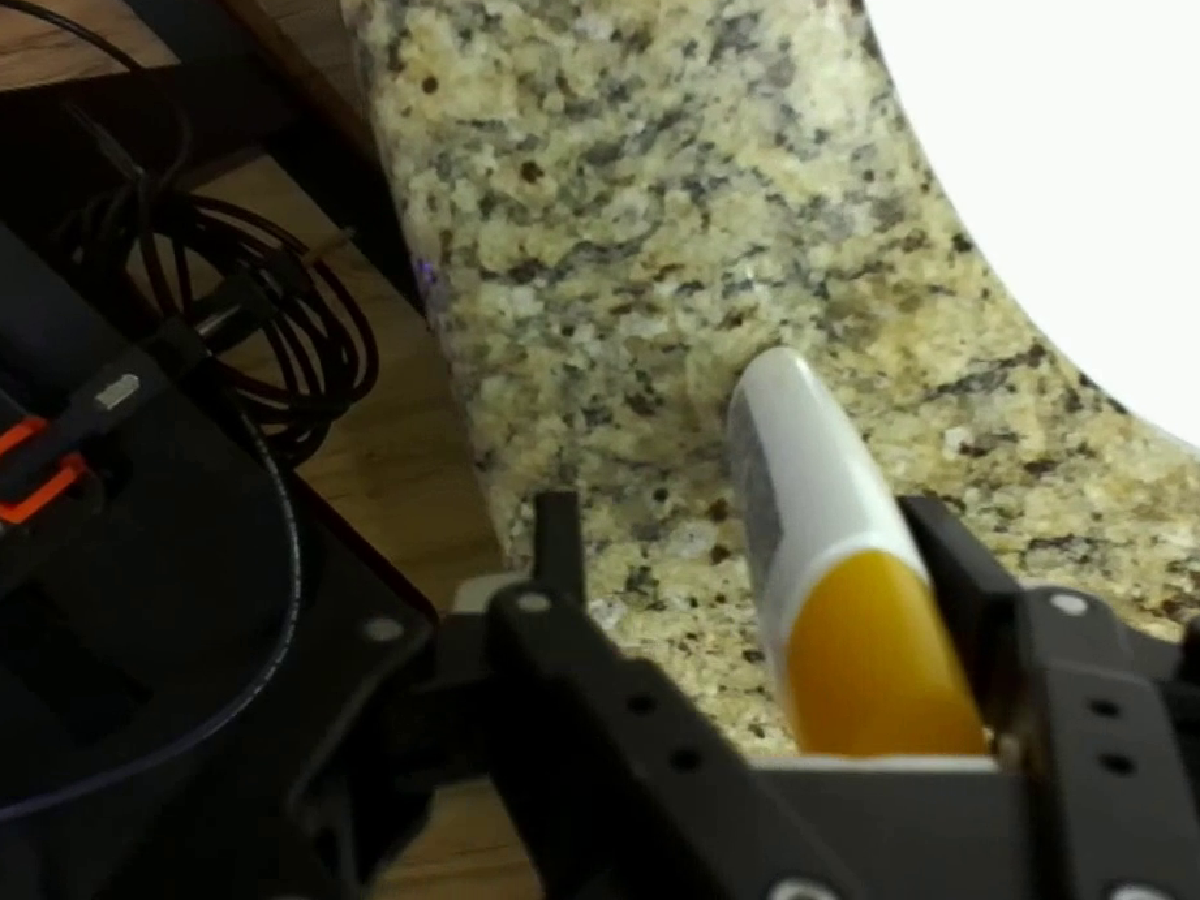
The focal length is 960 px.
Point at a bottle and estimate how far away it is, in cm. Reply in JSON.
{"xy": [863, 660], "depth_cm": 13.4}
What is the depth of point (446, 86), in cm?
19.3
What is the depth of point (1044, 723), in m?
0.09
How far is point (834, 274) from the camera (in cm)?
20.9
